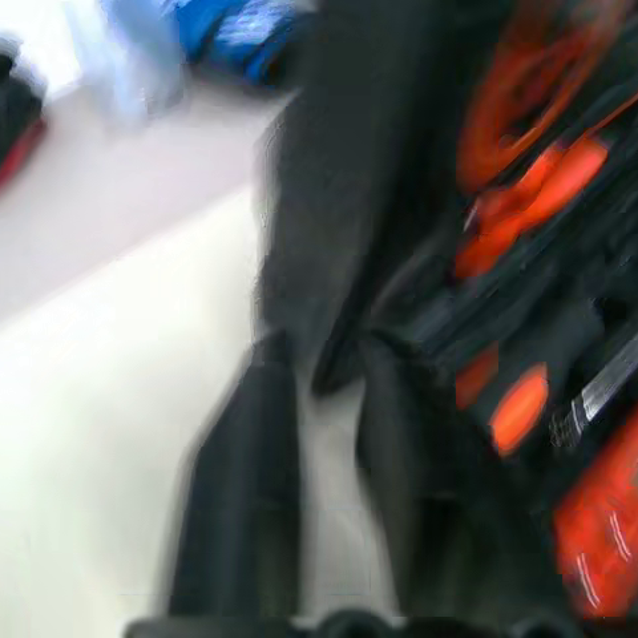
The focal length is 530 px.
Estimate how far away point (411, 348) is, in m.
0.093
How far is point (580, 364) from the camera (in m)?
0.153
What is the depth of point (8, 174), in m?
0.385
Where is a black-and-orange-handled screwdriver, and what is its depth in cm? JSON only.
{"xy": [527, 384], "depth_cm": 14.5}
